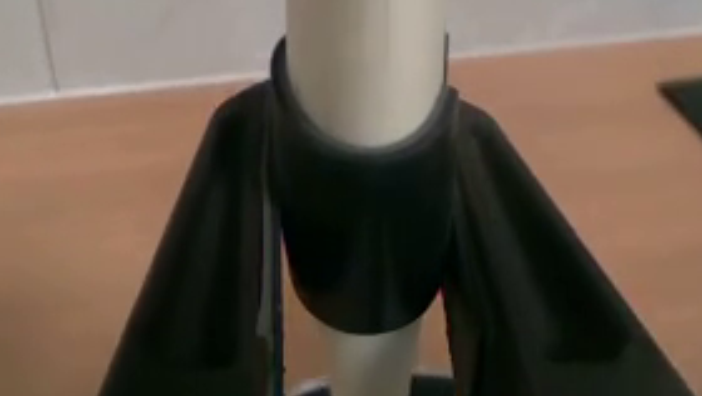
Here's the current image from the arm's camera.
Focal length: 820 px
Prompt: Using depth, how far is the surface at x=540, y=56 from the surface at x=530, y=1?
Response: around 5.1cm

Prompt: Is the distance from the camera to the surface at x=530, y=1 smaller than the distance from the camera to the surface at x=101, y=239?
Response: no

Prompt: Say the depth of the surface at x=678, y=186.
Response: around 64.4cm

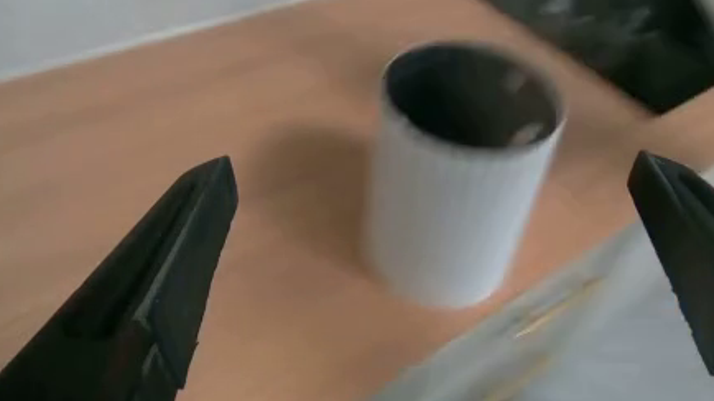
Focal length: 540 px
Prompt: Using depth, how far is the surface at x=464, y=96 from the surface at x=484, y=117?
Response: around 2.7cm

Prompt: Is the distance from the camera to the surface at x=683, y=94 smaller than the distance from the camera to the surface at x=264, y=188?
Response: no

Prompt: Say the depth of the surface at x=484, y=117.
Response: around 47.0cm

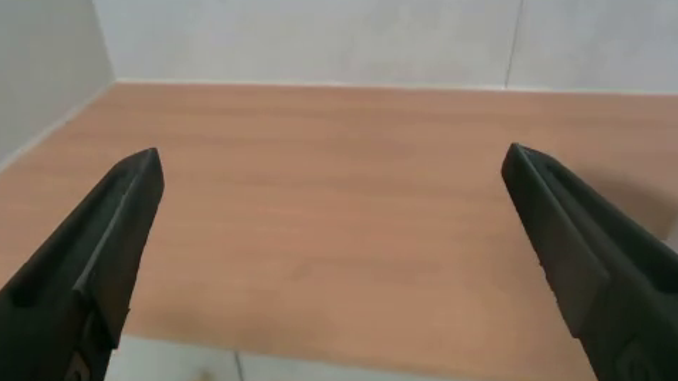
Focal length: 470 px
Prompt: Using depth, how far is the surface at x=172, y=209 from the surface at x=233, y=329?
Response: around 20.9cm

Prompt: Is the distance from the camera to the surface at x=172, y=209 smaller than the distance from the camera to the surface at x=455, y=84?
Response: yes

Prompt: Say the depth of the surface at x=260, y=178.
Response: around 61.7cm

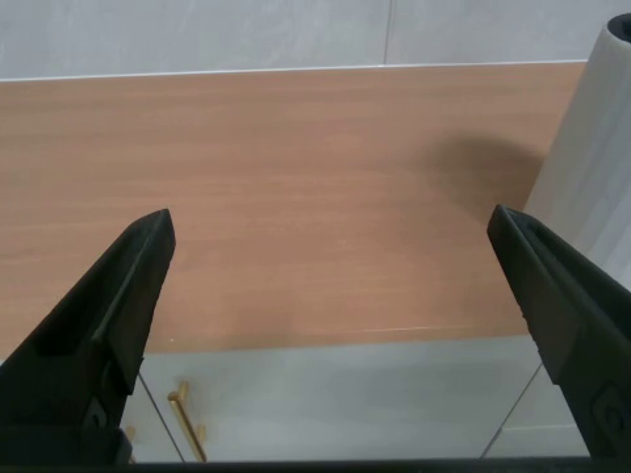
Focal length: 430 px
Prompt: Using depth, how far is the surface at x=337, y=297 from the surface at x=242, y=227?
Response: around 13.5cm

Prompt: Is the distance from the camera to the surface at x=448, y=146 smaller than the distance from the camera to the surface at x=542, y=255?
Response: no

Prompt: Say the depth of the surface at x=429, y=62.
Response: around 82.6cm

